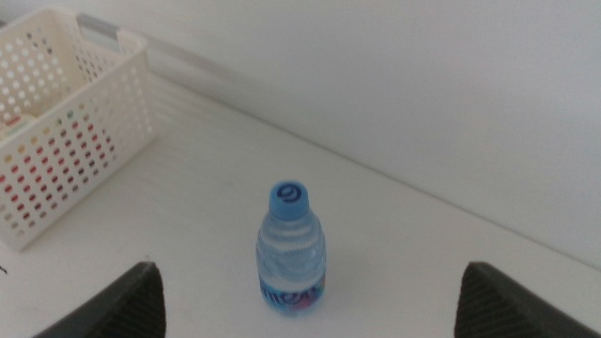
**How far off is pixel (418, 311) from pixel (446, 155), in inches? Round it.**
7

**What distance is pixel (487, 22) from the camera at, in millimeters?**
429

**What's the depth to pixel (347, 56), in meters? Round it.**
0.53

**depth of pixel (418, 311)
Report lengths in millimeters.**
491

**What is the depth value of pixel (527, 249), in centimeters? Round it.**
55

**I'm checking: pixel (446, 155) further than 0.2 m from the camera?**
yep

